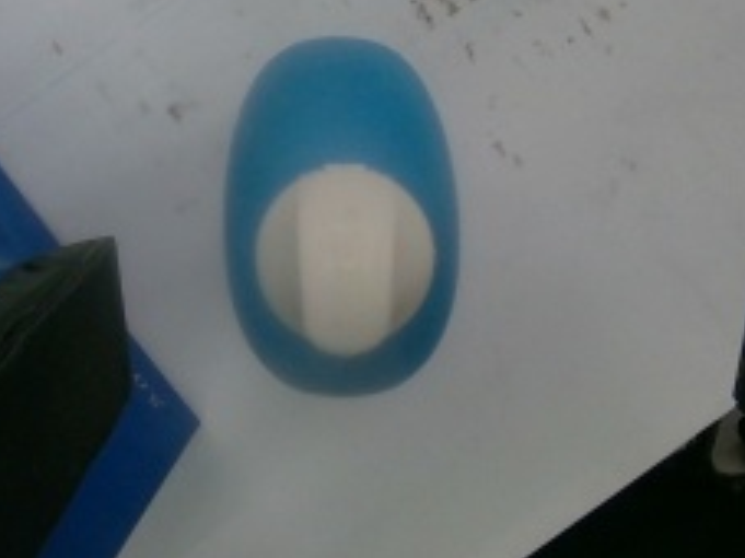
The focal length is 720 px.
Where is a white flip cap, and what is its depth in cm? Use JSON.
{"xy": [342, 247], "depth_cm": 12.1}
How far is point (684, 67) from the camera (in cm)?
32.3
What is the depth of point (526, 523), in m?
0.330
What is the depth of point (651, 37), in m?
0.321
